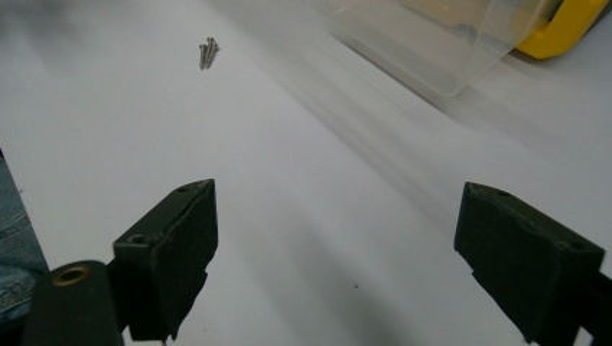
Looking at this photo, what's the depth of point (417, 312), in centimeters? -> From where the picture was taken, point (417, 312) is about 15.0 centimeters away.
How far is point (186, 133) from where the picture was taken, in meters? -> The estimated depth of point (186, 133) from the camera is 0.229 meters.
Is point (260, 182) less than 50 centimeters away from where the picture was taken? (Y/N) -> Y.
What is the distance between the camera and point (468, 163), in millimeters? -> In this image, the depth of point (468, 163) is roughly 185 millimeters.
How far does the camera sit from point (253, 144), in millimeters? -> From where the picture was taken, point (253, 144) is about 214 millimeters away.
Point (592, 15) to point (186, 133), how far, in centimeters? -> The actual distance between point (592, 15) and point (186, 133) is close to 26.4 centimeters.
